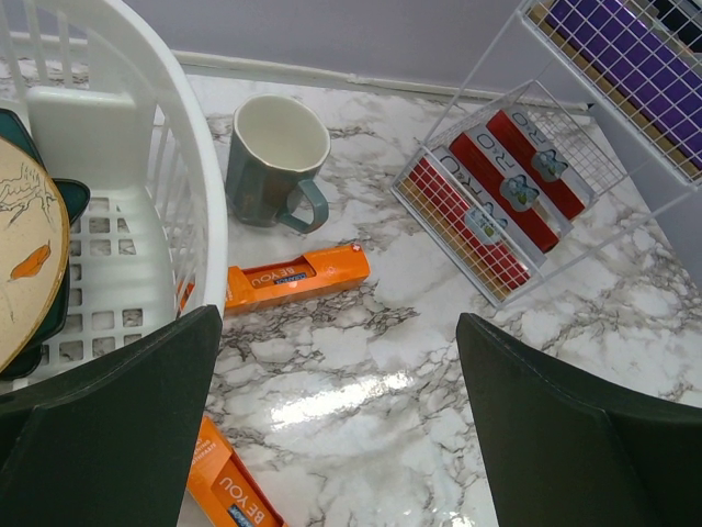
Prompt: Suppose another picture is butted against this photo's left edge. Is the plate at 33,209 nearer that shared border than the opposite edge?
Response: Yes

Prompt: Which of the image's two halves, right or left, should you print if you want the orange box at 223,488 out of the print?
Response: Right

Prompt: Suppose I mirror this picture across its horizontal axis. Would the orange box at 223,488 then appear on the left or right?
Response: Left

